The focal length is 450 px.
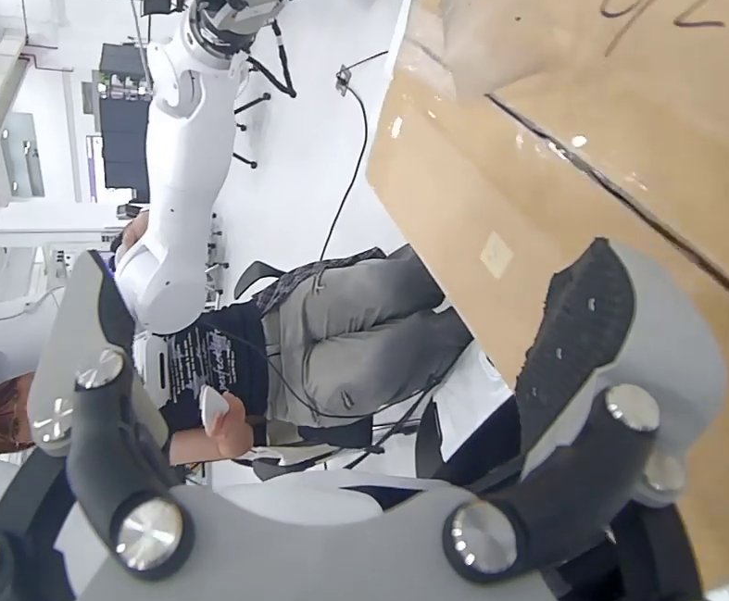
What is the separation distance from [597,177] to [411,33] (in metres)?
0.167

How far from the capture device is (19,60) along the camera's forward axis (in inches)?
189.46

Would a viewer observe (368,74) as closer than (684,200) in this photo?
No

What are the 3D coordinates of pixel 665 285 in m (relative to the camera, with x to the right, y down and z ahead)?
(0.054, -0.002, 0.080)

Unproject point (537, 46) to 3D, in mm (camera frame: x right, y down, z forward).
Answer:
(79, -114, 188)

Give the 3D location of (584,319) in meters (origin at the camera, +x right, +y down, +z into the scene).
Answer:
(0.040, 0.004, 0.084)

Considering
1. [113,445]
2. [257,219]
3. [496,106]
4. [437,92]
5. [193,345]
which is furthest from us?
[257,219]

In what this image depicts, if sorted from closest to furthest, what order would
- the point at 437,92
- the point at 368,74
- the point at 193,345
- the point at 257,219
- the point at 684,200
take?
1. the point at 684,200
2. the point at 437,92
3. the point at 193,345
4. the point at 368,74
5. the point at 257,219

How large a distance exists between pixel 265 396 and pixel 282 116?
86.42 inches

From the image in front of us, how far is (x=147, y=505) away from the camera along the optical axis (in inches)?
2.41

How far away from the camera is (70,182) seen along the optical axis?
17.617ft

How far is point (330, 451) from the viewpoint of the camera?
4.110ft

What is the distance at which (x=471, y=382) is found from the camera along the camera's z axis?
0.930m

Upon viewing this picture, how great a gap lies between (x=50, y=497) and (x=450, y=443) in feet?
3.212

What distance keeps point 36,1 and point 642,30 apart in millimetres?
6960

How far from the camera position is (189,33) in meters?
0.393

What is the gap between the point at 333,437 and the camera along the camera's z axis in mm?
1173

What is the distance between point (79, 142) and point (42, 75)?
0.913 metres

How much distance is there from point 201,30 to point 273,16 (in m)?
0.072

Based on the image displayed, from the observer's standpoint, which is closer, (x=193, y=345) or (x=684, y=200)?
(x=684, y=200)

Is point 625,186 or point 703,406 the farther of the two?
point 625,186

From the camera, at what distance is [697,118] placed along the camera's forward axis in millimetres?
138

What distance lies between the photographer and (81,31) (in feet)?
16.122
